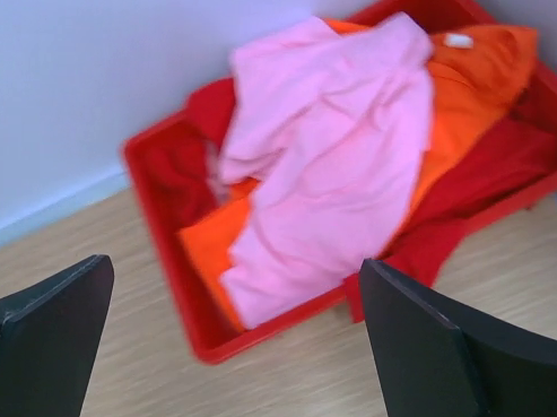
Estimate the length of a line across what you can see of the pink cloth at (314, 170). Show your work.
True span: about 20.0 cm
Edges: (220, 172), (418, 168)
Span in the image = sqrt((418 - 220)^2 + (172 - 168)^2) = 198 px
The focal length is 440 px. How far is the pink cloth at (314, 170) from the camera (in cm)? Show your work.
Distance = focal length * true span / span in the image = 440 * 20.0 / 198 = 44.4 cm
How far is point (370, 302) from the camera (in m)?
0.138
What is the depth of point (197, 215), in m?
0.527
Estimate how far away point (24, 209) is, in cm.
63.5
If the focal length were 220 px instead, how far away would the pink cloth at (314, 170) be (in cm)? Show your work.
Distance = focal length * true span / span in the image = 220 * 20.0 / 198 = 22.2 cm
